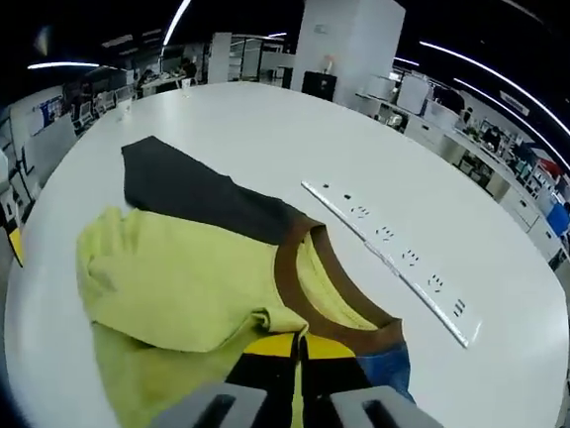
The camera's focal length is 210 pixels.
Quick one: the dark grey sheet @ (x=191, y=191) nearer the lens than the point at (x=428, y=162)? Yes
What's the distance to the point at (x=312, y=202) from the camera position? 26.1 centimeters
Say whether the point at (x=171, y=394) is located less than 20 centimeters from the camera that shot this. Yes
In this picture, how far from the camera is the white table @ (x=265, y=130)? 45.4 centimeters
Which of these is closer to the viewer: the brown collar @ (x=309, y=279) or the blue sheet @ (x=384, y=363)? The blue sheet
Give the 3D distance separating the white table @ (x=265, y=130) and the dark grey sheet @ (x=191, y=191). 27.1 centimeters
